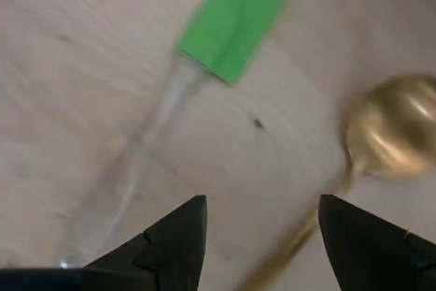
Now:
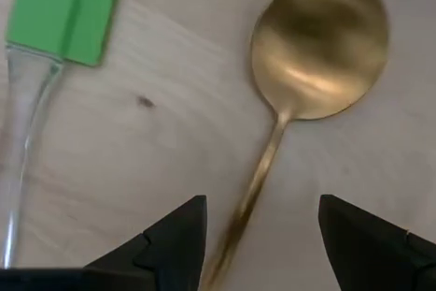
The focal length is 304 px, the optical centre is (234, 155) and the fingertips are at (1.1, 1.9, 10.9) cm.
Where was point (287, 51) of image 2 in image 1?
[381, 122]
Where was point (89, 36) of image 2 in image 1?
[236, 61]
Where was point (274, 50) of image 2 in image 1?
[370, 118]
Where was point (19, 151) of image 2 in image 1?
[156, 133]
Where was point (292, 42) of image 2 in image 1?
[387, 117]
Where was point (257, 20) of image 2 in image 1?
[364, 91]
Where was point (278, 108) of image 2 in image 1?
[355, 159]
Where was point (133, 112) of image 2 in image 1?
[246, 129]
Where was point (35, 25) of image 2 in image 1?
[201, 41]
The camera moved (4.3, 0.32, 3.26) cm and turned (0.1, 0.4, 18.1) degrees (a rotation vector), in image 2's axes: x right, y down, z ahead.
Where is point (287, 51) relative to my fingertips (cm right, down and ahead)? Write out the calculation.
Same point in image 1: (381, 122)
Lens distortion: small
Without the rotation = (381, 122) rotated by (-0.1, -0.4, -18.1) degrees = (361, 79)
Disparity in x = 361 - 287 = 74 px
Pixels from centre = 361 - 234 = 127 px
Depth = (focal length * move right - pixels from centre * move ahead) / disparity = (304 * 4.3 - 127 * 3.26) / 74 = (1307.2 - 414.02) / 74 = 893.18 / 74 = 12.1 cm
Right of the camera = (x - centre x) * depth / focal length = (287 - 234) * 12.1 / 304 = 2.1 cm
Down from the camera = (y - centre y) * depth / focal length = (51 - 155) * 12.1 / 304 = -4.1 cm
Offset = (right, down, depth) - fingertips = (2.1, -4.1, 12.1) - (1.1, 1.9, 10.9) = (1.0, -6.0, 1.2) cm
If I closed now, would that point be between the fingertips? no
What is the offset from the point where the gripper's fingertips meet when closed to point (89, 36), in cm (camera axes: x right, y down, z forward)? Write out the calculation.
Same point in image 1: (236, 61)
Lens distortion: small
Without the rotation = (236, 61) rotated by (-0.1, -0.4, -18.1) degrees = (205, 66)
Disparity in x = 205 - 89 = 116 px
Pixels from centre = 205 - 234 = -29 px
Depth = (focal length * move right - pixels from centre * move ahead) / disparity = (304 * 4.3 - (-29) * 3.26) / 116 = (1307.2 - (-94.54)) / 116 = 1401.74 / 116 = 12.1 cm
Right of the camera = (x - centre x) * depth / focal length = (89 - 234) * 12.1 / 304 = -5.8 cm
Down from the camera = (y - centre y) * depth / focal length = (36 - 155) * 12.1 / 304 = -4.7 cm
Offset = (right, down, depth) - fingertips = (-5.8, -4.7, 12.1) - (1.1, 1.9, 10.9) = (-6.9, -6.6, 1.2) cm
If I closed now, would that point be between the fingertips? no
